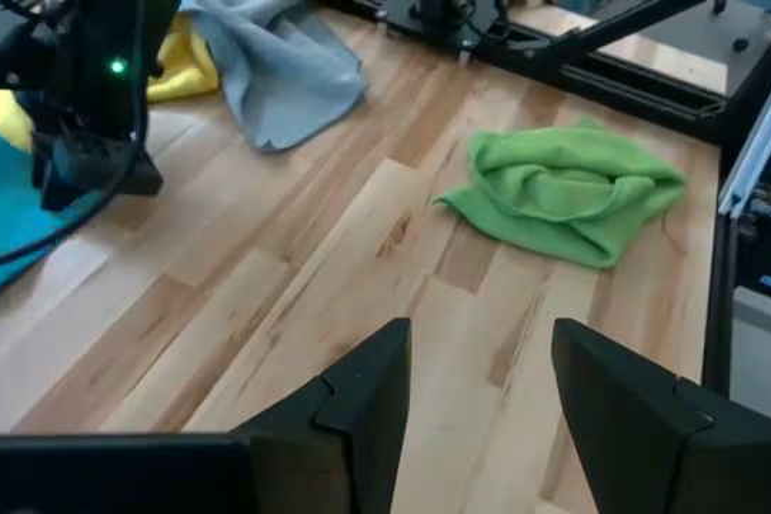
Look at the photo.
Q: Could you tell me how far to the left or right the lime green towel @ x=566, y=192 is from the fingers?
A: Right: 91 millimeters
Q: Robot, how far forward along the gripper's axis is the grey towel @ x=293, y=80 from your fingertips?
A: 403 millimeters
Q: how much do i slide the jaws over and up or down so they're lined up on the grey towel @ x=293, y=80
A: Left: 168 millimeters, up: 68 millimeters
